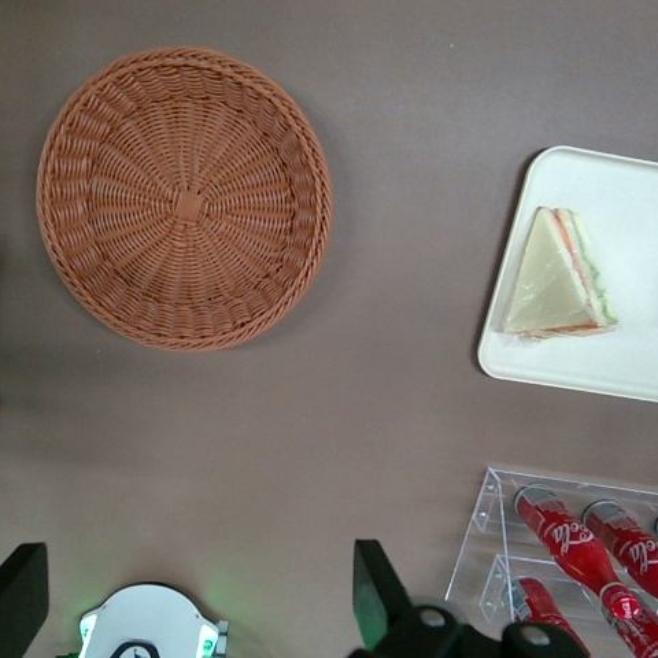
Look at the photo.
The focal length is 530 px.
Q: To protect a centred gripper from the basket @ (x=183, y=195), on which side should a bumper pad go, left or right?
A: Left
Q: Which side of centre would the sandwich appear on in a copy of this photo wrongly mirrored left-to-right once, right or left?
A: Left
